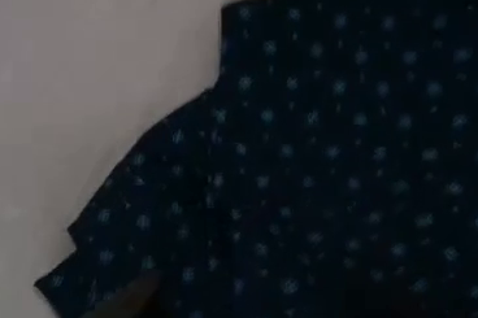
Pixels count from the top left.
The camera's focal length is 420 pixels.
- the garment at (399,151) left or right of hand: right
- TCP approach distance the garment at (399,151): 7.6 cm
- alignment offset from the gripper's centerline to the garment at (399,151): right 6.3 cm; up 2.1 cm
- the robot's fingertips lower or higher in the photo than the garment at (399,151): lower
